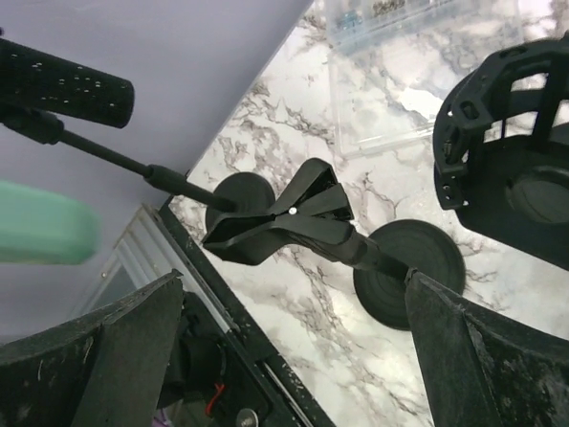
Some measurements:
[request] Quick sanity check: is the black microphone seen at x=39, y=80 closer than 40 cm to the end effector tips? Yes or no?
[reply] yes
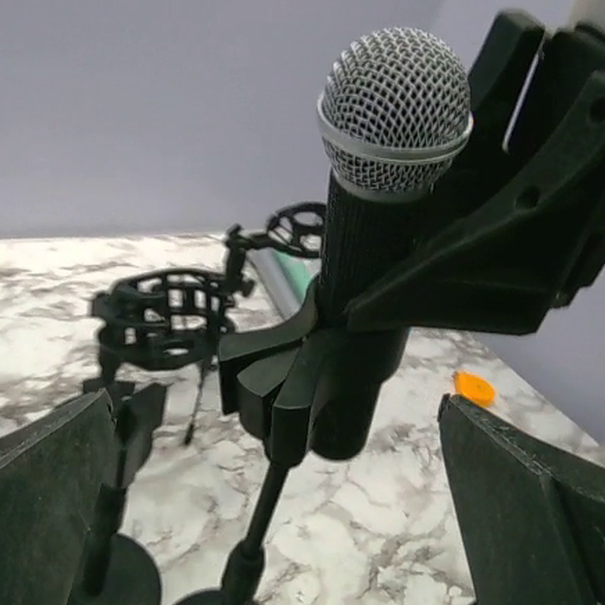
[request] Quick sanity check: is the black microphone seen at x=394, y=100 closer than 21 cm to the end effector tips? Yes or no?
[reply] yes
